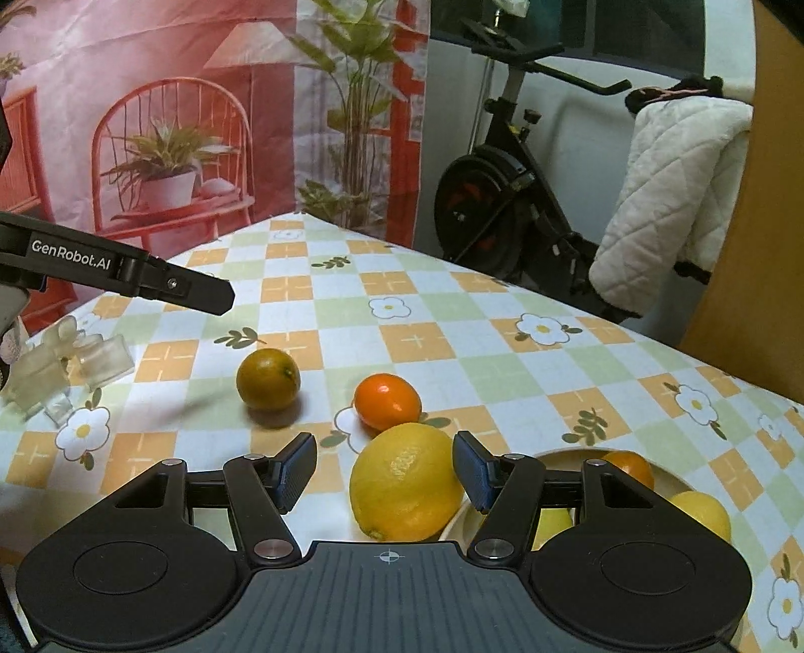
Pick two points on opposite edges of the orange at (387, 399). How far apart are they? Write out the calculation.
Physical size ≈ 4.1 cm
Opposite edges: (354, 408), (416, 392)
Size in the image = √((416 − 354)² + (408 − 392)²) = 64 px
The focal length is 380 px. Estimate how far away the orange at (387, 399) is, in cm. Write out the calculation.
Distance = focal length × physical size ÷ size in the image = 380 × 4.1 ÷ 64 = 24.3 cm
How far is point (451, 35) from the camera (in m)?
1.081
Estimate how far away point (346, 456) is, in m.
0.230
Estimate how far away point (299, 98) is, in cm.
77.4
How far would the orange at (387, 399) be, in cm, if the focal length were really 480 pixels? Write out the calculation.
Distance = focal length × physical size ÷ size in the image = 480 × 4.1 ÷ 64 = 30.7 cm
